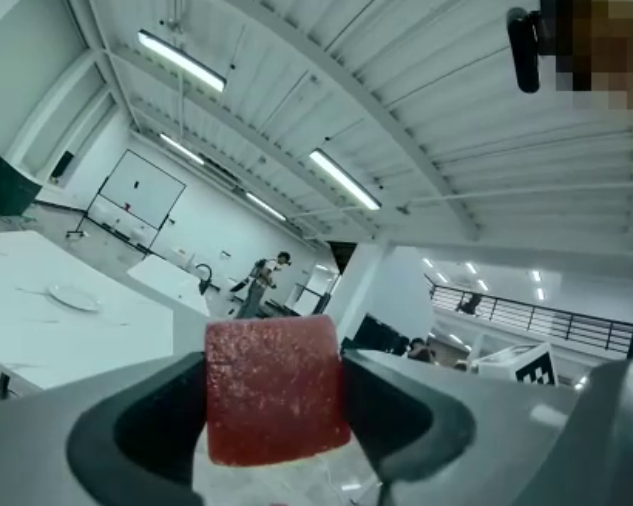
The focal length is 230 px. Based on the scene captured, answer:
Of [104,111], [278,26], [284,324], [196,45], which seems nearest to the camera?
[284,324]

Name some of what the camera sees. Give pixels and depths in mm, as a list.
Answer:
- meat (272,391): 104 mm

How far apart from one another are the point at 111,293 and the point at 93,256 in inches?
126.34

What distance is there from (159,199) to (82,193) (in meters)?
2.577

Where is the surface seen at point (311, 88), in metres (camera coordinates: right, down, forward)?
(0.001, -1.676, 2.067)

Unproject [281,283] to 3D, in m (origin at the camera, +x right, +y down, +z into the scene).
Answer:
(-0.700, 0.626, 4.726)

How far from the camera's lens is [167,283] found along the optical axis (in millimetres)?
1865

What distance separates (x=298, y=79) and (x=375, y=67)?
32.57 inches

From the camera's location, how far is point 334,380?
4.39 inches

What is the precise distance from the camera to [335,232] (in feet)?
16.602

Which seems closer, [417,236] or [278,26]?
[278,26]

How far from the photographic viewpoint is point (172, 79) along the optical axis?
2.494m

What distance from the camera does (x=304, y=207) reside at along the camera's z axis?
16.548 feet

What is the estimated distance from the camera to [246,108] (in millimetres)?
2764

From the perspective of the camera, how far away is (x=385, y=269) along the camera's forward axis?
4.138m

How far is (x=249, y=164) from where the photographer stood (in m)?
4.390

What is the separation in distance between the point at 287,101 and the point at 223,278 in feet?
11.689

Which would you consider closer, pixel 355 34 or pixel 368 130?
pixel 355 34
